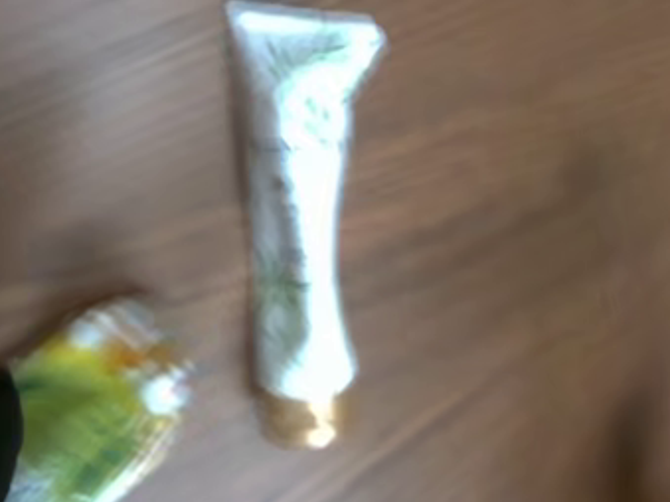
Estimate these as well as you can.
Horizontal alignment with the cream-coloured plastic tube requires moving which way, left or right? Left.
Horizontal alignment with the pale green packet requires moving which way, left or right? Left.
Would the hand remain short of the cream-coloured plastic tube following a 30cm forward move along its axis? Nope.
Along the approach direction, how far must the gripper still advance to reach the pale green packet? 13.6cm.
